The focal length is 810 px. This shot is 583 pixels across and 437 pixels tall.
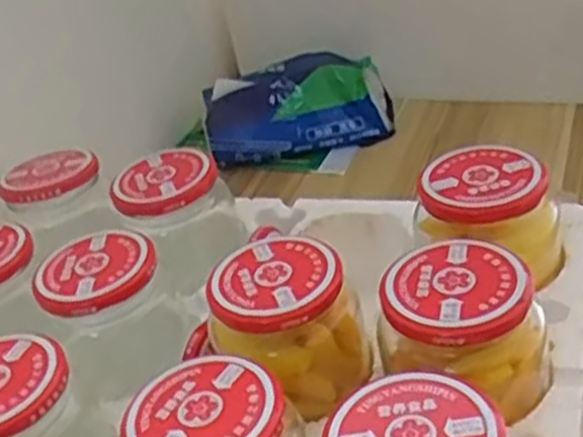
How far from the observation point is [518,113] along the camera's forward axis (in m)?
0.791

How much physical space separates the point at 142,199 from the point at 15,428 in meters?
0.180

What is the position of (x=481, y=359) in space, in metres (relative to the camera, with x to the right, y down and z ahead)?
(0.087, 0.065, 0.371)

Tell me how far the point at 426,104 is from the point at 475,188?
387 millimetres

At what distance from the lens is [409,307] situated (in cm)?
37.7

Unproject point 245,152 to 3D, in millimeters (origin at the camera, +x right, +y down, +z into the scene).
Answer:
(-44, -64, 774)

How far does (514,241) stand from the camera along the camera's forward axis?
456 mm

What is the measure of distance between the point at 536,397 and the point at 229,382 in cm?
15.8

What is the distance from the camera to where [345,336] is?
0.432 metres

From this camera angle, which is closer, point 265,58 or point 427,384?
point 427,384

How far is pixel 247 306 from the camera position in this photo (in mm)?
405

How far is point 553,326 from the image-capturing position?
16.94 inches

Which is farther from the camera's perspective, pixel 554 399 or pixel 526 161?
pixel 526 161

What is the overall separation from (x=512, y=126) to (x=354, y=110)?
0.520ft

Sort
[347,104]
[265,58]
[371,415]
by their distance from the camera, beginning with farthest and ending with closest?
[265,58] > [347,104] > [371,415]

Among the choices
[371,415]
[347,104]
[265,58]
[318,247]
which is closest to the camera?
[371,415]

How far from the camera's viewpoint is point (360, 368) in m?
0.445

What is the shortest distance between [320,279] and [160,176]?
0.169m

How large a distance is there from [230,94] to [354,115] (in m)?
0.123

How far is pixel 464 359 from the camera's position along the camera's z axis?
14.67 inches

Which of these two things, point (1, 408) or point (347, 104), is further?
point (347, 104)

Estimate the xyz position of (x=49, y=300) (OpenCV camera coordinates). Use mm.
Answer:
(-133, 45, 443)

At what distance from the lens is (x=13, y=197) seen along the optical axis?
1.810 feet
